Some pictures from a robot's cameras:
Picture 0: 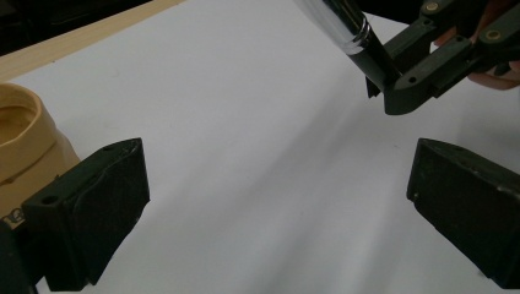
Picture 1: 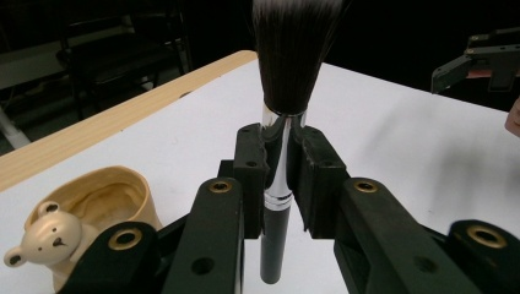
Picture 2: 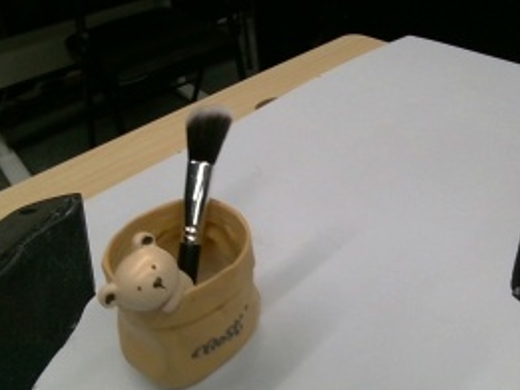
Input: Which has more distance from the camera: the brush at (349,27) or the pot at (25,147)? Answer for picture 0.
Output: The pot.
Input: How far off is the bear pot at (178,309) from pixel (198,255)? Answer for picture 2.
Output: It comes to 1.6 inches.
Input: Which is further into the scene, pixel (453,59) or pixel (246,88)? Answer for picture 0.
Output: Pixel (246,88) is the more distant one.
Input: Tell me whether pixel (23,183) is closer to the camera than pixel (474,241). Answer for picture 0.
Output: no
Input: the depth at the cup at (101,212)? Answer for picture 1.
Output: About 8.9 inches from the camera.
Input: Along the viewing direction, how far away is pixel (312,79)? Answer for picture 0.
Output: Somewhere near 12.4 inches.
